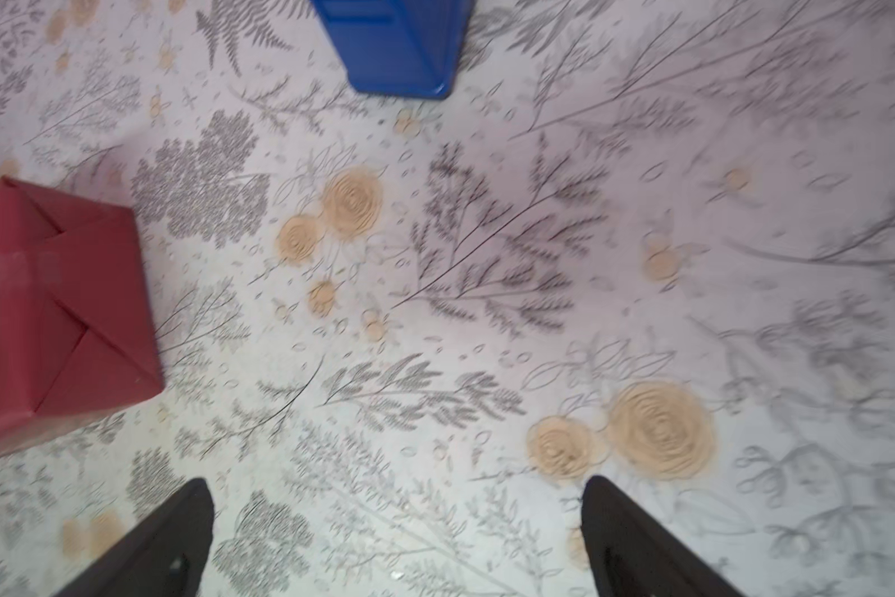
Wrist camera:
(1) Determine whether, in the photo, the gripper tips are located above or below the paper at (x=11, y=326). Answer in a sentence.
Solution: In the photo, the gripper tips are below the paper at (x=11, y=326).
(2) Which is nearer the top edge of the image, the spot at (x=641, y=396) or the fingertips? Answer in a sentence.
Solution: The spot at (x=641, y=396) is closer to the top edge than the fingertips.
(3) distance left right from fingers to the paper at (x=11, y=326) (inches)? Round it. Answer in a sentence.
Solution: The lateral move that lines the hand up with the paper at (x=11, y=326) is 8in to the left.
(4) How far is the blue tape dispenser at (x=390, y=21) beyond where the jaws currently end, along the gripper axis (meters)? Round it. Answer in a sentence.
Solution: Ignoring sideways offset, the blue tape dispenser at (x=390, y=21) is ahead of the fingertips along the approach axis by 0.13m.
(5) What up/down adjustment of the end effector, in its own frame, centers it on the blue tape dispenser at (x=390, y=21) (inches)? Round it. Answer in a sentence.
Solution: The TCP, moving up or down in the gripper frame to center on the blue tape dispenser at (x=390, y=21), needs to go 4in up.
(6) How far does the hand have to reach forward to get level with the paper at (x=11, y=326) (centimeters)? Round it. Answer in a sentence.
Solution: Depth-wise, along the approach, the paper at (x=11, y=326) lies in front of the fingers by 11cm.
